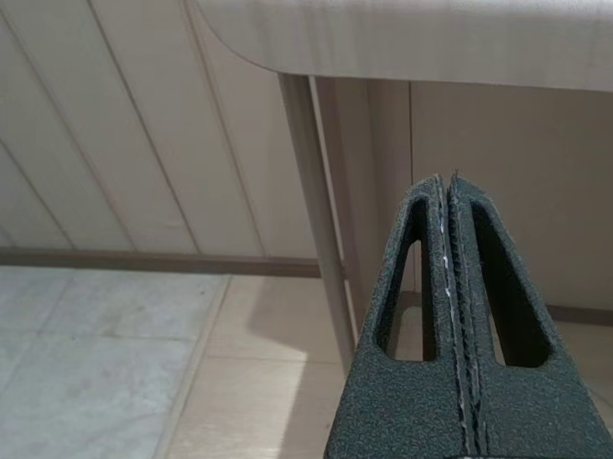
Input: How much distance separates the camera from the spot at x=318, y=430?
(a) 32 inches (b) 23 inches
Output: (a) 32 inches
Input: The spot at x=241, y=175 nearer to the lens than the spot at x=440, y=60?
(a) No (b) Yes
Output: (a) No
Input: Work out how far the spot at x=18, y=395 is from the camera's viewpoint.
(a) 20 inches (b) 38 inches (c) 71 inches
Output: (b) 38 inches
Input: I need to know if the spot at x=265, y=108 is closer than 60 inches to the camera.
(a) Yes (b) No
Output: (a) Yes
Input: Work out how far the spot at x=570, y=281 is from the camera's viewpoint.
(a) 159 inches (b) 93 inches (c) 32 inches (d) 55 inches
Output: (c) 32 inches
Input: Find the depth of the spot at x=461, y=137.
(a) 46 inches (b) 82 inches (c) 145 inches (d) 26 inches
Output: (d) 26 inches
